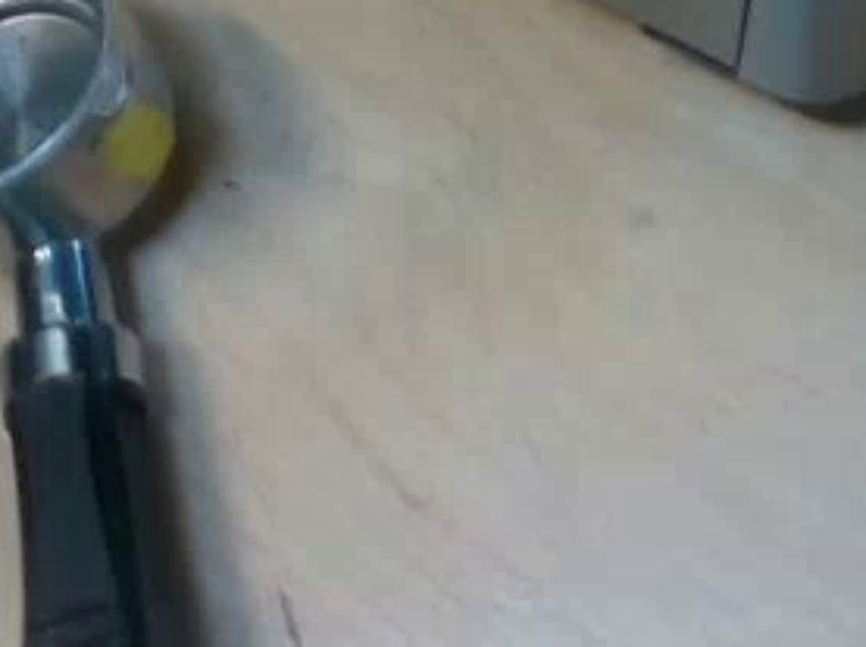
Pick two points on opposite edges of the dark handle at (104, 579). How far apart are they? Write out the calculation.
Real size ~ 2.8 cm
Endpoints: (25, 584), (178, 575)
Size in the image = sqrt((178 - 25)**2 + (584 - 575)**2) = 153 px
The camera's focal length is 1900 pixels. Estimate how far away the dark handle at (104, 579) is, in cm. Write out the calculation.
Distance = focal length * real size / size in the image = 1900 * 2.8 / 153 = 34.8 cm
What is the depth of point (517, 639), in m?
0.346
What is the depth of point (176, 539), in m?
0.363
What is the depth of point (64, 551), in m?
0.338
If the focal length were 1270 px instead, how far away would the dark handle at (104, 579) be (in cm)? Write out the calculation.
Distance = focal length * real size / size in the image = 1270 * 2.8 / 153 = 23.2 cm
